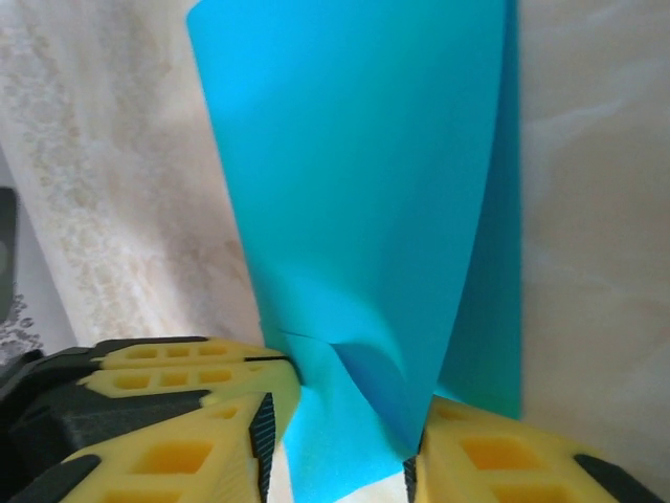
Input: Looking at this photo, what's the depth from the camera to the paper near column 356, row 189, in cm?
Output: 9.7 centimeters
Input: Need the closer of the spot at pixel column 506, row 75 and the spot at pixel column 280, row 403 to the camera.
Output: The spot at pixel column 506, row 75
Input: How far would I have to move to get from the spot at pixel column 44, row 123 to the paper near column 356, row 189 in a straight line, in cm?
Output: 31.3 centimeters
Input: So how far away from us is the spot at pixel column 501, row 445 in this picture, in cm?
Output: 7.0 centimeters
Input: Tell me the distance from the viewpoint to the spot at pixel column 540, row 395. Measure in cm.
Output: 8.3 centimeters
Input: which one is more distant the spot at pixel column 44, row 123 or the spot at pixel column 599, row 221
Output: The spot at pixel column 44, row 123
